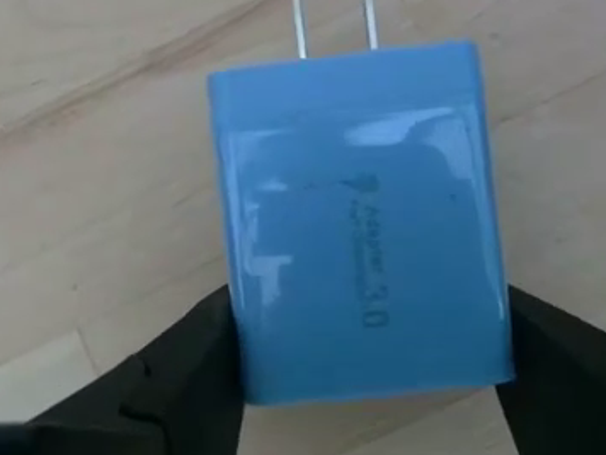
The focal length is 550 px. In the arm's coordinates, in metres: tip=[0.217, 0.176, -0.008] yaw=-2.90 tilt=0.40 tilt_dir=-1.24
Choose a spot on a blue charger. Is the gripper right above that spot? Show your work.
Blue charger: at (358, 218)
Where the gripper would land: (363, 302)
Offset right in the picture ≈ -0.001 m
Offset up in the picture ≈ 0.016 m
Picture right, in the arm's axes = (cos(yaw), sin(yaw)) = (cos(-2.90), sin(-2.90)) = (-0.971, -0.239)
Picture up, in the arm's axes = (-sin(yaw), cos(yaw)) = (0.239, -0.971)
Move = offset right × picture right + offset up × picture up = -0.001 × (-0.971, -0.239) + 0.016 × (0.239, -0.971) = (0.005, -0.015) m
Target = tip + move = (0.217, 0.176) + (0.005, -0.015) = (0.222, 0.161) m
Distance to move = √(0.005² + (-0.015)²) = 0.016 m
Lined up (within 0.02 m)? 0.016 < 0.02, so yes
